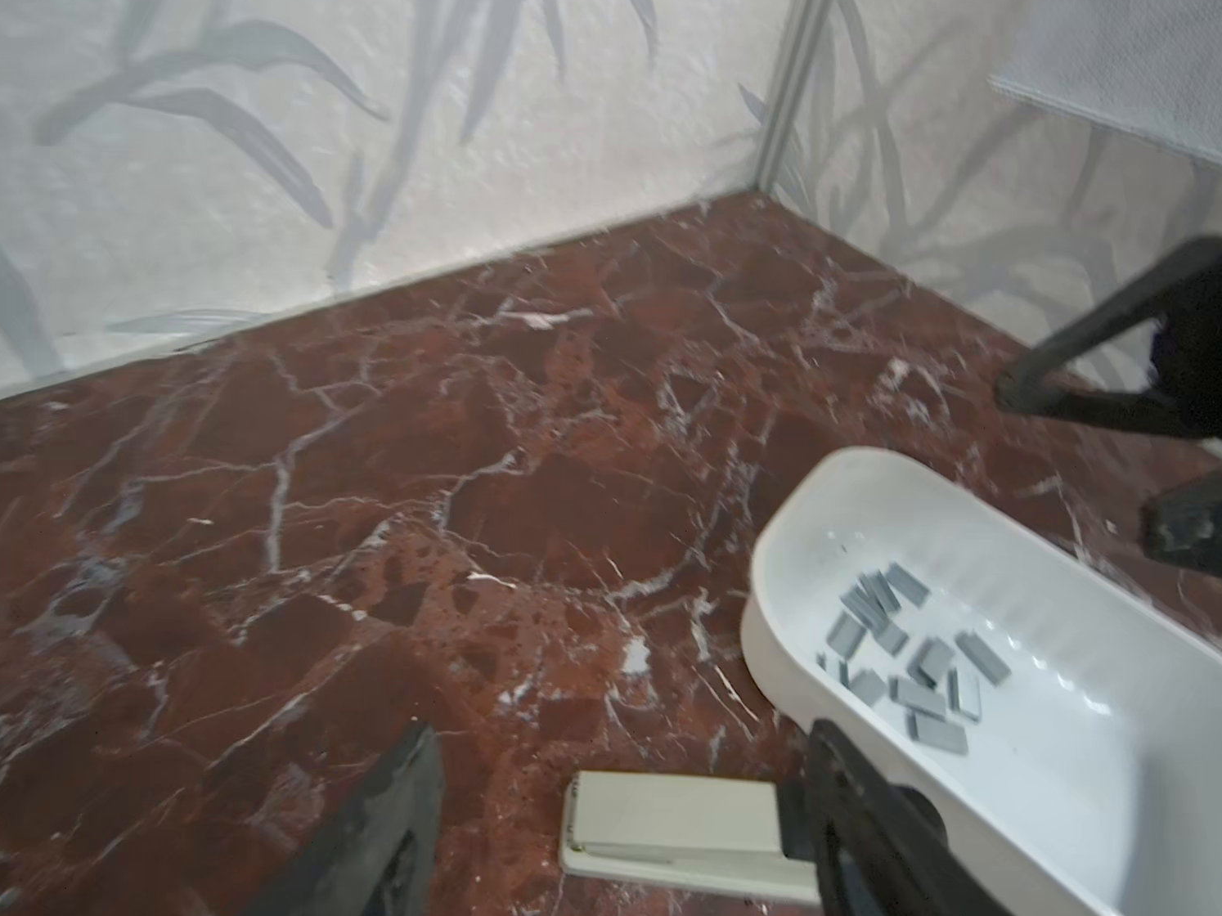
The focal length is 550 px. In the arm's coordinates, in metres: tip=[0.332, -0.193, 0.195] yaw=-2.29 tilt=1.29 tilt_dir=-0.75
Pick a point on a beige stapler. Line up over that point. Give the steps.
Beige stapler: at (673, 825)
Where the gripper would land: below the picture
Offset right in the picture ≈ 0.039 m
Offset up in the picture ≈ 0.028 m
Picture right, in the arm's axes = (cos(yaw), sin(yaw)) = (cos(-2.29), sin(-2.29)) = (-0.659, -0.752)
Picture up, in the arm's axes = (-sin(yaw), cos(yaw)) = (0.752, -0.659)
Move = offset right * picture right + offset up * picture up = 0.039 * (-0.659, -0.752) + 0.028 * (0.752, -0.659) = (-0.005, -0.048) m
Target = tip + move = (0.332, -0.193) + (-0.005, -0.048) = (0.327, -0.241) m
Length of the move = sqrt((-0.005)^2 + (-0.048)^2) = 0.048 m
Lined up before the move (within 0.02 m)? 0.048 >= 0.02, so no
